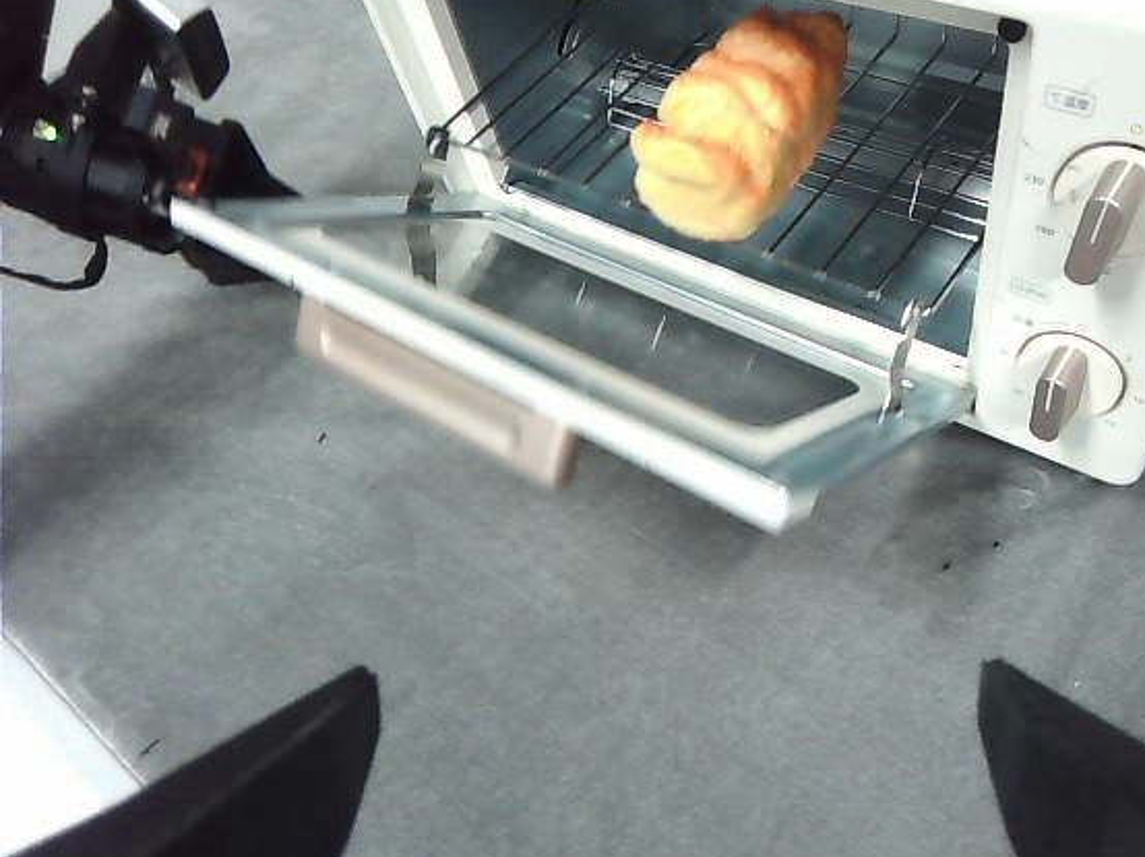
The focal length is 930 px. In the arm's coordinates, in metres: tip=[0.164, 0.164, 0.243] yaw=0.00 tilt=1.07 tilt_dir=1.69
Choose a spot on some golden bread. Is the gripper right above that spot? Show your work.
Golden bread: pixel (740, 118)
Where the gripper would land: below the picture
Offset right in the picture ≈ 0.006 m
Offset up in the picture ≈ 0.276 m
Picture right, in the arm's axes = (cos(yaw), sin(yaw)) = (cos(0.00), sin(0.00)) = (1.000, 0.000)
Picture up, in the arm's axes = (-sin(yaw), cos(yaw)) = (0.000, 1.000)
Move = offset right × picture right + offset up × picture up = 0.006 × (1.000, 0.000) + 0.276 × (0.000, 1.000) = (0.006, 0.276) m
Target = tip + move = (0.164, 0.164) + (0.006, 0.276) = (0.170, 0.440) m
Length of the move = √(0.006² + 0.276²) = 0.276 m
Lined up (within 0.02 m)? 0.276 ≥ 0.02, so no
